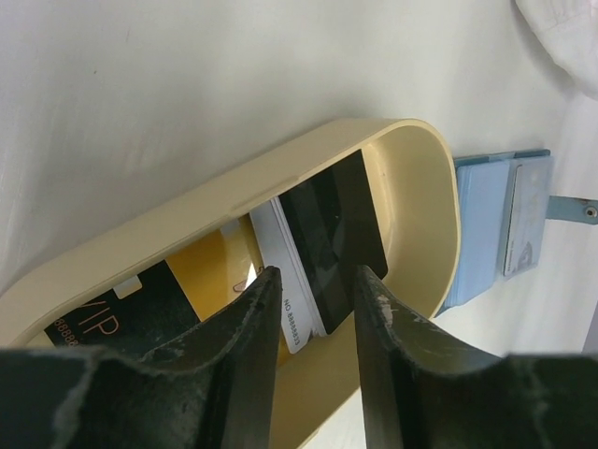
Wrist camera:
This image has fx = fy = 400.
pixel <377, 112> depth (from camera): 201 mm
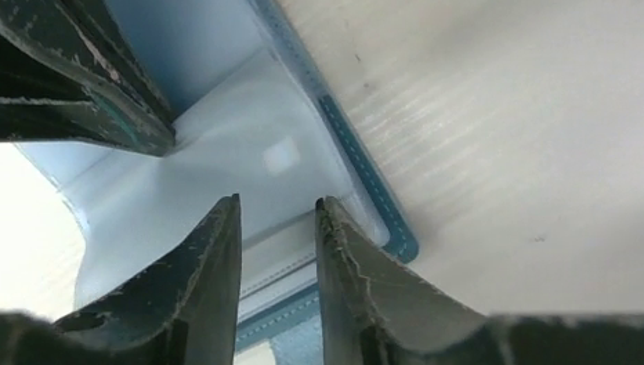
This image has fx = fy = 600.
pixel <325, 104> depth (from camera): 188 mm
